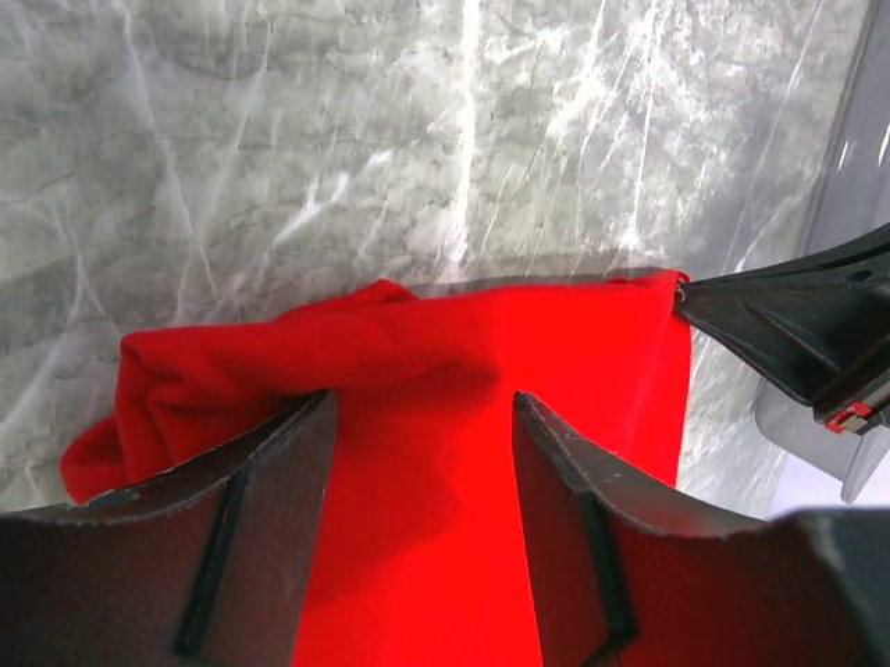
What's the distance between the gripper's fingertips and the red cloth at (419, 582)? Use millimetres.
86 mm
